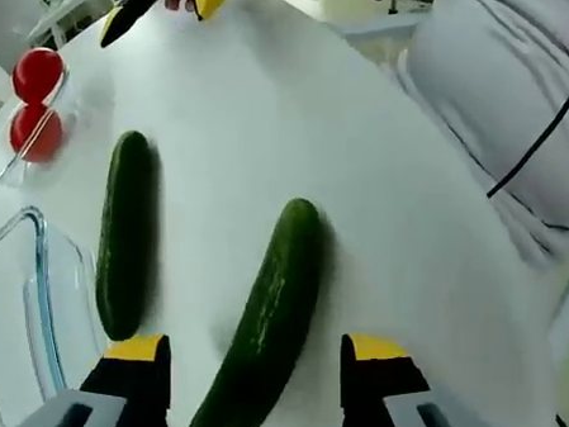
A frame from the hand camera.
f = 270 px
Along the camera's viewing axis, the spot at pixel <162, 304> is 15.5 cm out.
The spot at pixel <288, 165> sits 18.1 cm from the camera.
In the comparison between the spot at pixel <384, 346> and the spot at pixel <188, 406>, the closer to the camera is the spot at pixel <384, 346>.
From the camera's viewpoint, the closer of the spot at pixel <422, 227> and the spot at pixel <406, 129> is the spot at pixel <422, 227>.
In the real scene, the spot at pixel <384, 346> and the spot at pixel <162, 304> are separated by 13.5 cm, point to point.
